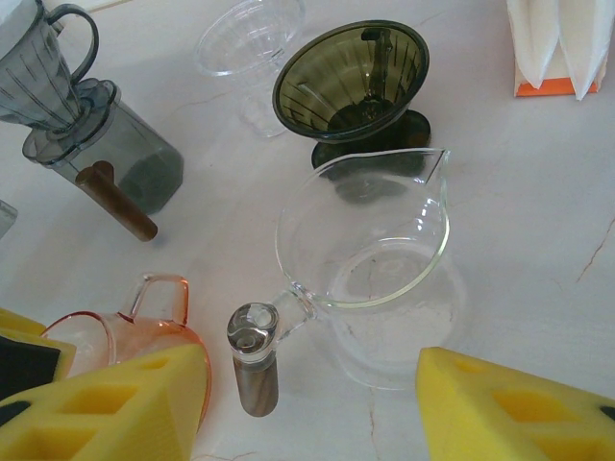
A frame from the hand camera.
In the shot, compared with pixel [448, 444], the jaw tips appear higher.
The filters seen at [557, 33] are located 0.284 m from the end effector's fingertips.
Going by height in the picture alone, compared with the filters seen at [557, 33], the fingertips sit lower.
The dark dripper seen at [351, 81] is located 0.248 m from the end effector's fingertips.
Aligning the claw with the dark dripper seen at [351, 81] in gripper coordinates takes 0.031 m right and 0.045 m up.
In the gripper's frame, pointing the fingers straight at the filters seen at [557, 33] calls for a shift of 0.166 m right and 0.078 m up.
